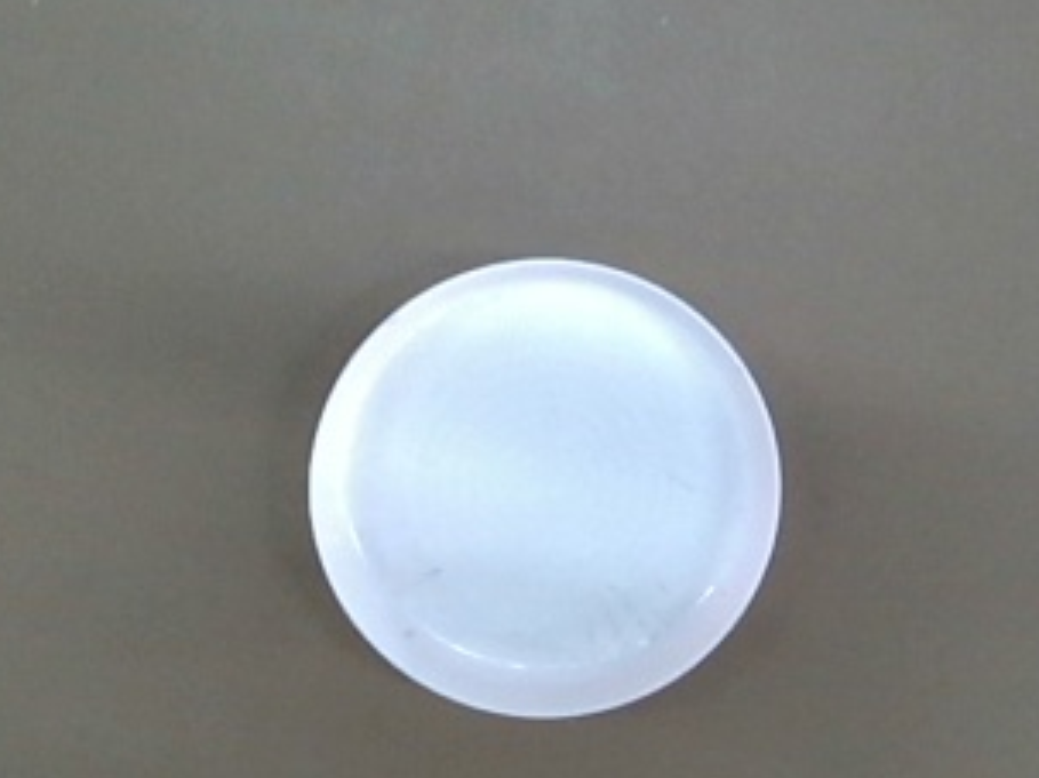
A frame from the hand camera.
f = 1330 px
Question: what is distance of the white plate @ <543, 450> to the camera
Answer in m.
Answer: 0.533 m

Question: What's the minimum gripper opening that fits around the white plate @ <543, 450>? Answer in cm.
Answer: 18.6 cm

